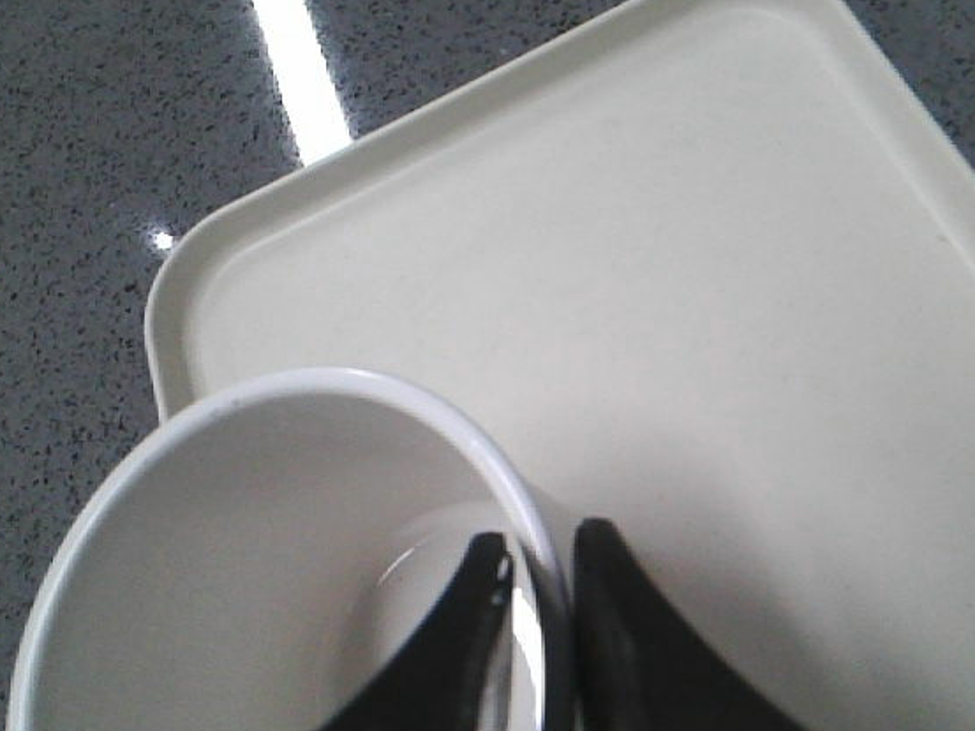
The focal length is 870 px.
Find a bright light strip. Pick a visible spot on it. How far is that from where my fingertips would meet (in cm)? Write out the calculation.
Where the fingertips would meet: at (558, 594), depth ~ 11.7 cm
Bright light strip: at (312, 104), depth ~ 29.4 cm
Ahead = object depth - fingertip depth = 29.4 - 11.7 = 17.7 cm
Right of the fingertips ~ -7.8 cm
Down from the fingertips ~ -11.7 cm
Straight-line distance = sqrt(ahead**2 + right**2 + down**2) = sqrt(17.7**2 + (-7.8)**2 + (-11.7)**2) = 22.6 cm
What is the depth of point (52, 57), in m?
0.337
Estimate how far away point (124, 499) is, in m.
0.141
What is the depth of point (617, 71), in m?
0.263
